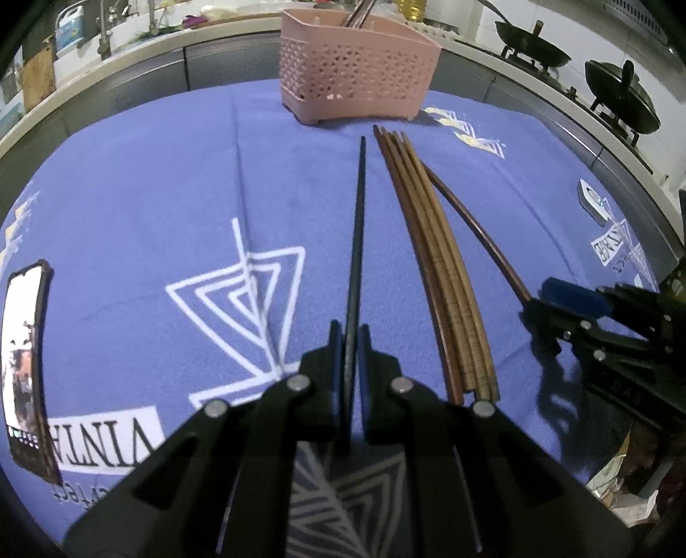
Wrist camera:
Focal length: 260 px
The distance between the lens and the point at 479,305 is 15.1 cm.
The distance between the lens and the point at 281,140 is 20.9 cm.
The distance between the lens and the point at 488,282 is 16.1 cm.
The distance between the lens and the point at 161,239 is 13.8 cm.
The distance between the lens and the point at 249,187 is 17.1 cm.
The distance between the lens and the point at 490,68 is 51.5 cm.
